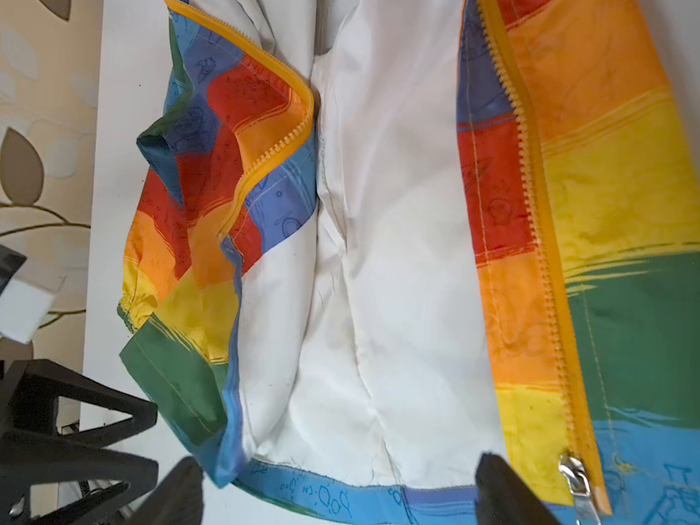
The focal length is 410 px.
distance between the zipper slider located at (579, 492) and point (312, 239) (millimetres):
173
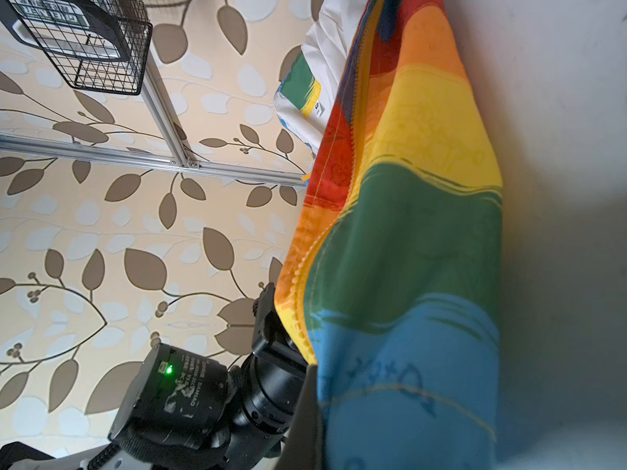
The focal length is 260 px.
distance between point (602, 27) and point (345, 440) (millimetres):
145
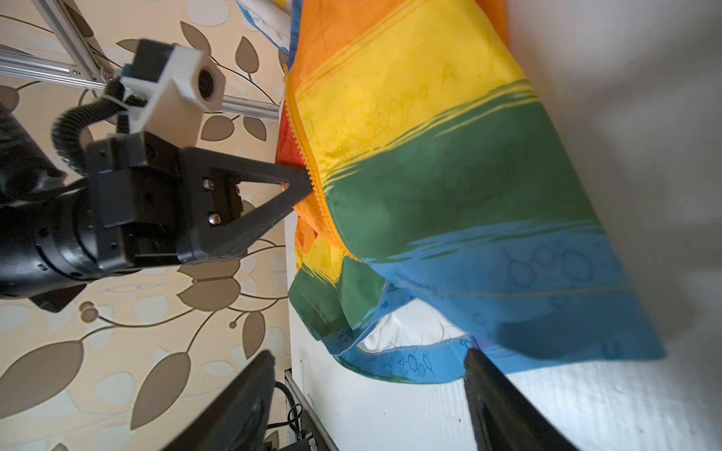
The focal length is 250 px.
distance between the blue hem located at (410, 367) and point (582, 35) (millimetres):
204
